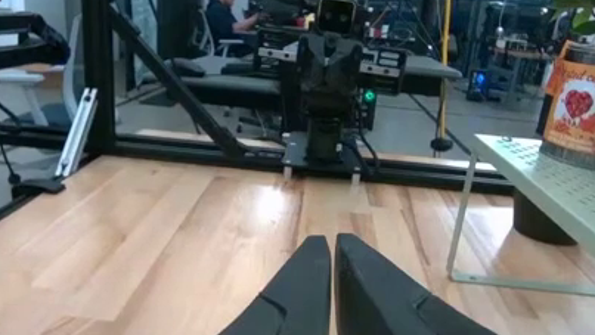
1. From the camera, how far is the point at <15, 183> (m)?
0.627
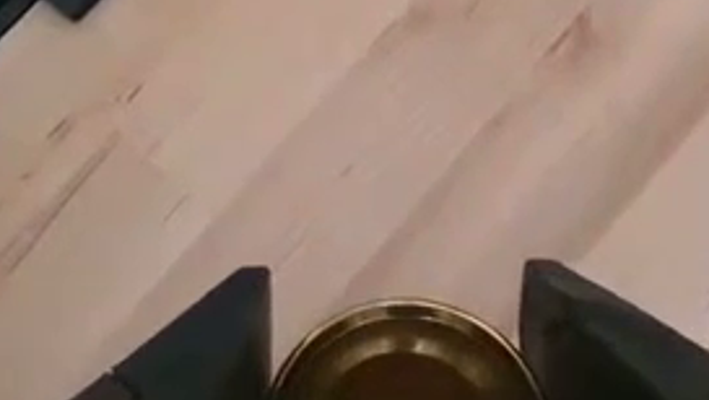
2. From the camera, how far is the point at <232, 154> (m)?
0.274
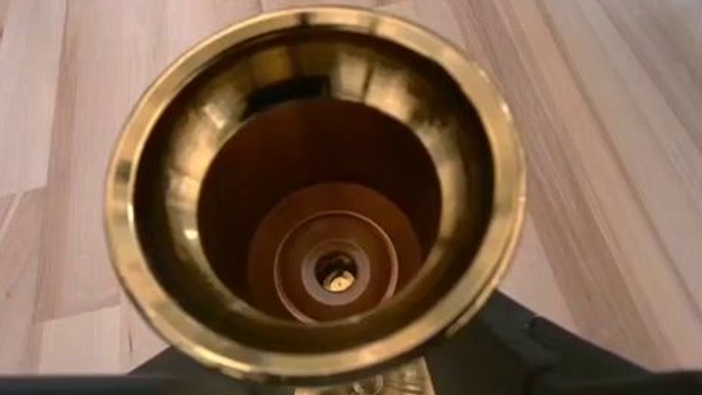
3. From the camera, how far is the point at <106, 31> (m)?
0.318
